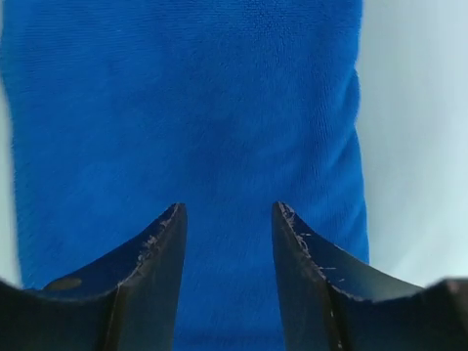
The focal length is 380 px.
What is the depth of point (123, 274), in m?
0.081
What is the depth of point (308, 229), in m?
0.117
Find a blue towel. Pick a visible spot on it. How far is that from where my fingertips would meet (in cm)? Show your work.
Where the fingertips would meet: at (226, 210), depth ≈ 14.9 cm
Blue towel: at (191, 87), depth ≈ 17.6 cm
Forward = object depth - fingertip depth = 17.6 - 14.9 = 2.7 cm
Right of the fingertips ≈ -1.7 cm
Down from the fingertips ≈ -5.3 cm
Straight-line distance = √(forward² + right² + down²) = √(2.7² + (-1.7)² + (-5.3)²) = 6.2 cm
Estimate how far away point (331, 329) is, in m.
0.066
